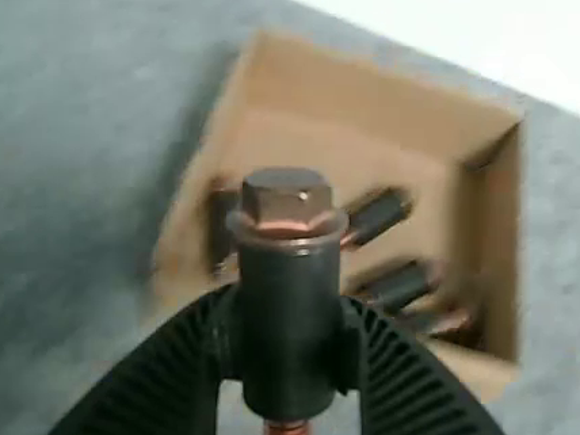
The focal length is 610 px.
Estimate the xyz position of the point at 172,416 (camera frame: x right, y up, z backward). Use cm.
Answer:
(-1.7, -2.9, -9.2)

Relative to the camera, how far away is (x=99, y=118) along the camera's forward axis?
1.119ft

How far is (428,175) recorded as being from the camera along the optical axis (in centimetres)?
36.4

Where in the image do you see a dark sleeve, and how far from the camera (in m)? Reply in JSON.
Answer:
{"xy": [283, 311], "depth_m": 0.113}

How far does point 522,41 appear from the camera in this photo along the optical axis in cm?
40.6

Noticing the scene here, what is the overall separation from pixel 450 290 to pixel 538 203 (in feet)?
0.316

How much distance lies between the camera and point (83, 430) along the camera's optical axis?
0.086 metres

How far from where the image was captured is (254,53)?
326mm

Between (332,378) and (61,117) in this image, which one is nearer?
(332,378)

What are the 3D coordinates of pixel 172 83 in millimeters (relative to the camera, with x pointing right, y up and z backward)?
(-70, 80, -366)

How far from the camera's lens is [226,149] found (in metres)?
0.325

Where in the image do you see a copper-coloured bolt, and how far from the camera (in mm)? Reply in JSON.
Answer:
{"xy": [286, 205], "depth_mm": 111}

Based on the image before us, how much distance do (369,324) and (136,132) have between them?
0.828ft

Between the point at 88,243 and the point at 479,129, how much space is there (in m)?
0.222

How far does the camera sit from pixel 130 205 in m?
0.315

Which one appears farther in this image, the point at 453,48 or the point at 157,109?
the point at 453,48

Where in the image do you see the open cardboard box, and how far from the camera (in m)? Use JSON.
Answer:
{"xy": [348, 111], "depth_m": 0.363}

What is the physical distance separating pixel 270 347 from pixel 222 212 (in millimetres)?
196

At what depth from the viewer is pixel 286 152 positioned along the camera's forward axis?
35.2cm

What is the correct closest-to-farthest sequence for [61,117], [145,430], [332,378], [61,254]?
[145,430] < [332,378] < [61,254] < [61,117]
